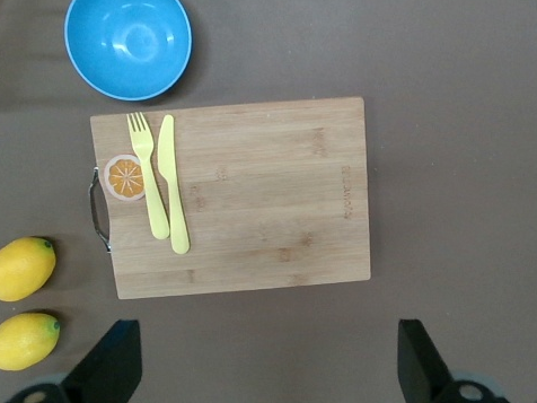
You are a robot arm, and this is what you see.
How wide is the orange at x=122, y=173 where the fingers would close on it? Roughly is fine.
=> I'd say 5 cm.
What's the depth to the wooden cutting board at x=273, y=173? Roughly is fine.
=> The wooden cutting board at x=273, y=173 sits about 54 cm away.
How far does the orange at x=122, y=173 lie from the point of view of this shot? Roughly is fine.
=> Somewhere near 53 cm.
